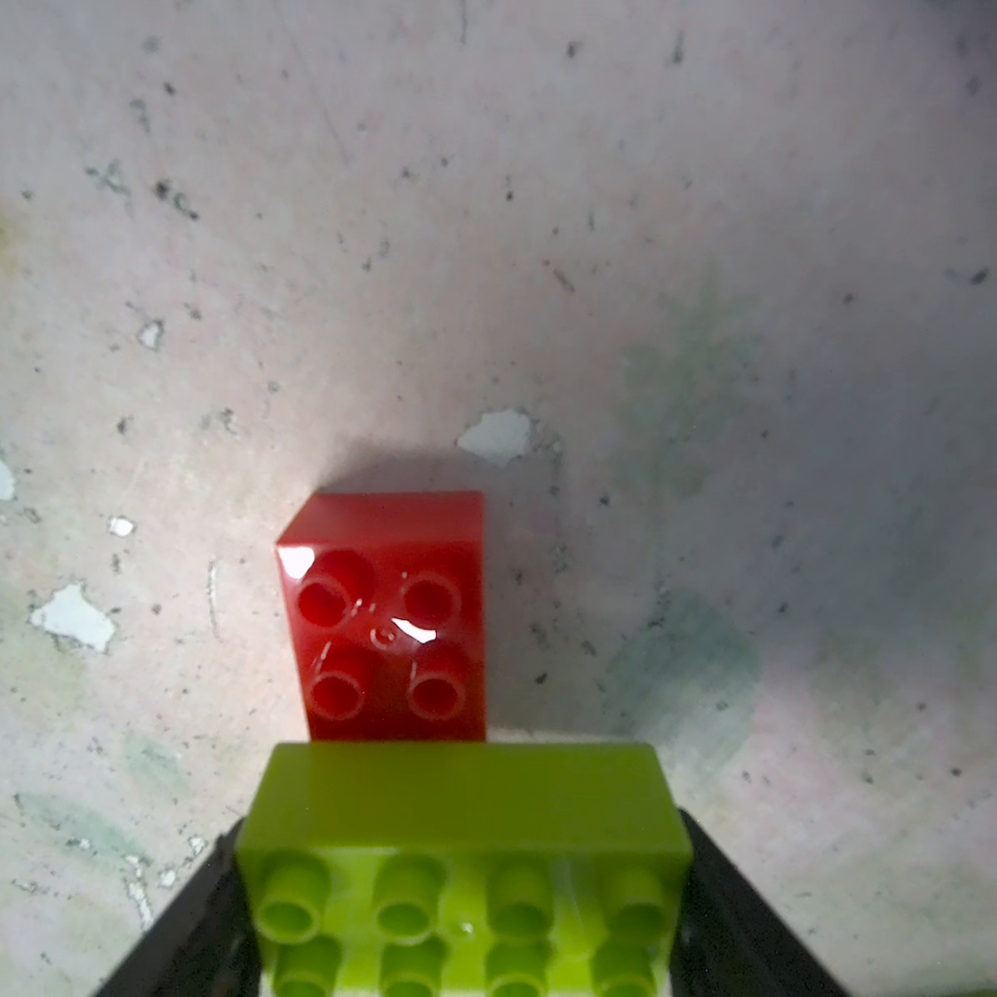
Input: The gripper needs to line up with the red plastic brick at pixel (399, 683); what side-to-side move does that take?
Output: 0.8 cm left
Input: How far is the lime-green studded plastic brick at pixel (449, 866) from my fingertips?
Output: 2.6 cm
